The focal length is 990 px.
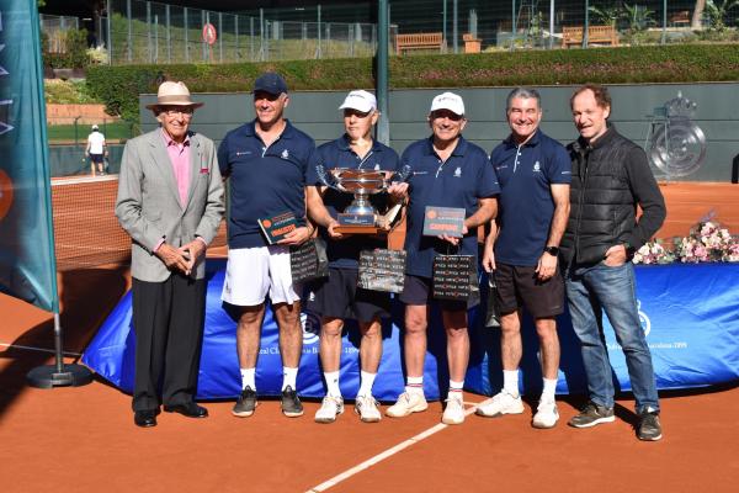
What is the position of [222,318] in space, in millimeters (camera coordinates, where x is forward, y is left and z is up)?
(6445, 962, -471)

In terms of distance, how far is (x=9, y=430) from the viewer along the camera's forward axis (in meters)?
5.80

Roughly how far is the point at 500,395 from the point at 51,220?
10.6 ft

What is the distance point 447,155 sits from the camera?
581 cm

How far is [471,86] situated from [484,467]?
81.9 feet

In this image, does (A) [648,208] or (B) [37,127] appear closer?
(A) [648,208]

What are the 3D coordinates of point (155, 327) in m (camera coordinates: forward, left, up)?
(5.90, 1.28, -0.48)

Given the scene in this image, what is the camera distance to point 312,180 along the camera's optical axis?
586cm

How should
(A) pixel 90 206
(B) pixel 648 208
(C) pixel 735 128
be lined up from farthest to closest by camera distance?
(C) pixel 735 128, (A) pixel 90 206, (B) pixel 648 208

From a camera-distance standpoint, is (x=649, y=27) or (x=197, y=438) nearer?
(x=197, y=438)

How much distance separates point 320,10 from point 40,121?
30844mm

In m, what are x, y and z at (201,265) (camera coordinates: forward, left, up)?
(5.99, 1.02, -0.12)

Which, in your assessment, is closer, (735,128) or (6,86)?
(6,86)

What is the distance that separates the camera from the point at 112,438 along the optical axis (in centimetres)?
566

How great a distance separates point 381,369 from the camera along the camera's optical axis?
249 inches

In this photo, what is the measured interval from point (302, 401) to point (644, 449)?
2.20 m

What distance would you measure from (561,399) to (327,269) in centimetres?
179

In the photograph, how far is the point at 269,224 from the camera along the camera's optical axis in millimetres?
5777

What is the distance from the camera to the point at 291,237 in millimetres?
5797

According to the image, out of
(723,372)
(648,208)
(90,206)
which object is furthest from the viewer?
(90,206)

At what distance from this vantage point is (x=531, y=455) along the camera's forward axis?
5.31 m

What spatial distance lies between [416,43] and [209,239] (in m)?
27.6

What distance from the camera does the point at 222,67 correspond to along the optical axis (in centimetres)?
3469
